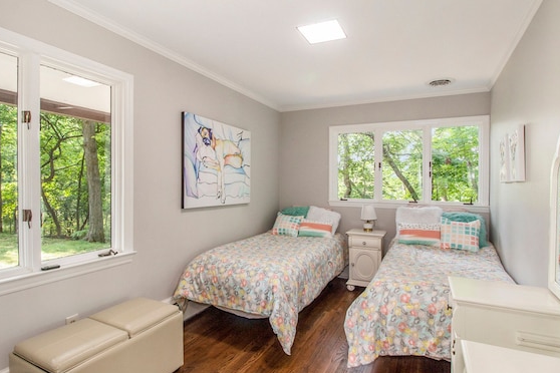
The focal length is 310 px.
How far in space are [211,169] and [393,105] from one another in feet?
8.34

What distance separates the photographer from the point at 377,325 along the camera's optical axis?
2.08 m

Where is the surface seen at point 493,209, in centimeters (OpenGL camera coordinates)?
(234, -25, -339)

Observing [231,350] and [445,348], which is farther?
[231,350]

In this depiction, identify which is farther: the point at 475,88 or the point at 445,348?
the point at 475,88

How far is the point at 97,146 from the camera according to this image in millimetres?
2325

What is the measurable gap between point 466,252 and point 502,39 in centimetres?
192

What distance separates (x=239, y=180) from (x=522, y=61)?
9.20 feet

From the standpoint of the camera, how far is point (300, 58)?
2847 millimetres

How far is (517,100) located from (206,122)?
8.82 feet

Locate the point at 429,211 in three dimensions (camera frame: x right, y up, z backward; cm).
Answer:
(177, -29, -367)

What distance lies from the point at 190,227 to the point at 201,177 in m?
0.49

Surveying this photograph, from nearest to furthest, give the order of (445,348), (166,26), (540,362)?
(540,362) < (445,348) < (166,26)

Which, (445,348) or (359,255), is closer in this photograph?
(445,348)

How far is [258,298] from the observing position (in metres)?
2.41

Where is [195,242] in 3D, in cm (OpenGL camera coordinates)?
(-84, -55, -307)

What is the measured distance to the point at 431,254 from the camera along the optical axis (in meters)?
3.01

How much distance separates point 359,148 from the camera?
4.33m

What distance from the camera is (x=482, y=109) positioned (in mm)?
3669

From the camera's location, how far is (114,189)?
2397 mm

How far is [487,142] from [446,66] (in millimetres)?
1216

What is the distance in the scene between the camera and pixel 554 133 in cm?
164

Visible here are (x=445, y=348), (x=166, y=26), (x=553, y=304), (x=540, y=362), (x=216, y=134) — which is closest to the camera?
(x=540, y=362)
